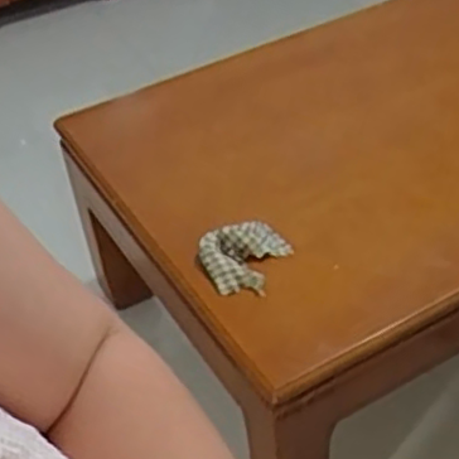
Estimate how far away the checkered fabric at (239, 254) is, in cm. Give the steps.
Edges: (196, 253), (293, 253)
Physical span ≈ 14.7 cm
Span in the image = 293 - 196 = 97 px
Focal length ≈ 780 px
Depth = focal length × physical span / span in the image = 780 × 14.7 / 97 = 118.2 cm
